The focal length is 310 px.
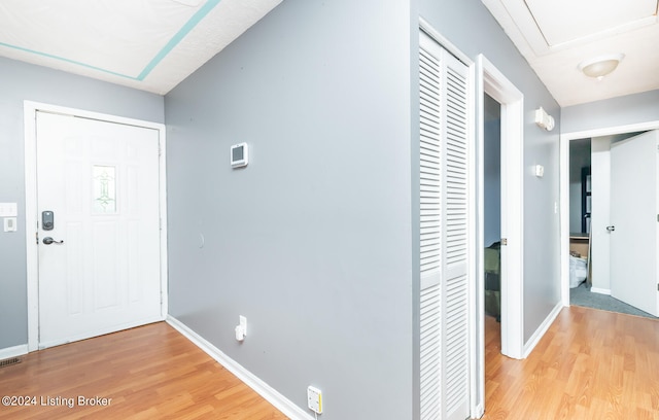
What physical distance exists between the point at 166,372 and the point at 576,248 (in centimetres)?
579

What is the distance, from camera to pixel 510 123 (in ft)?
7.72

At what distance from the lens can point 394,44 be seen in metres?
1.29

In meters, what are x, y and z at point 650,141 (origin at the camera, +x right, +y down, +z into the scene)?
(3.47, -0.74, 3.37)

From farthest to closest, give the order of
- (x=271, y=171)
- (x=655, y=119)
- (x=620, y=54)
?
(x=655, y=119) > (x=620, y=54) > (x=271, y=171)

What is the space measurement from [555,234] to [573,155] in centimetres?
356

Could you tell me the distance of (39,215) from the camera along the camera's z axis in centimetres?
264

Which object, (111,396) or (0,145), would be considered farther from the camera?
(0,145)

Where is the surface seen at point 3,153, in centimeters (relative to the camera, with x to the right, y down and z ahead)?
(-259, -45, 247)

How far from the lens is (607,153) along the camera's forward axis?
408 centimetres

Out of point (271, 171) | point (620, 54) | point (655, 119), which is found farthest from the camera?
point (655, 119)

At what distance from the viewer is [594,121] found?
3.45 m

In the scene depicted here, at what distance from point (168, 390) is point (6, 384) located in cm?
114

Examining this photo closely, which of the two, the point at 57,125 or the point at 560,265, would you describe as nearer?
the point at 57,125

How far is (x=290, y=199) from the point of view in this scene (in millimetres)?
1784

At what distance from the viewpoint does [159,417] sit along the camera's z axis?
178 centimetres

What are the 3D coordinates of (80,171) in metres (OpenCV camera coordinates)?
(-2.27, -0.35, 2.84)

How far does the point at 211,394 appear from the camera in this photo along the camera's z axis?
1.99m

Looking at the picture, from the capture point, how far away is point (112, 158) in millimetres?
3000

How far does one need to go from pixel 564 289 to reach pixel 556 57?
8.70 feet

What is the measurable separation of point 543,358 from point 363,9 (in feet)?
9.08

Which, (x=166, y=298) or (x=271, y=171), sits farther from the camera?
(x=166, y=298)

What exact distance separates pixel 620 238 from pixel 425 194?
3.93 meters
